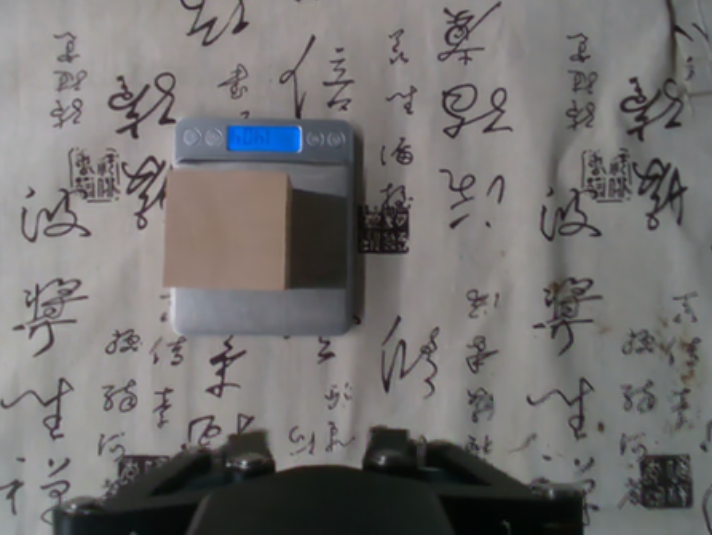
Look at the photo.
What would you say the width of the block at <225, 206> is?
A. 11.7 cm B. 5.8 cm C. 23.8 cm D. 2.8 cm
B
distance from camera to the scale at <304, 149>?
A. 66.6 cm B. 109.7 cm C. 180.8 cm D. 40.4 cm
D
Please compute the straight-line distance between the scale at <304, 149> and the block at <225, 206>.
A. 8.1 cm B. 15.8 cm
A
Quick one: depth of the block at <225, 206>?
A. 64.8 cm B. 34.0 cm C. 123.4 cm
B
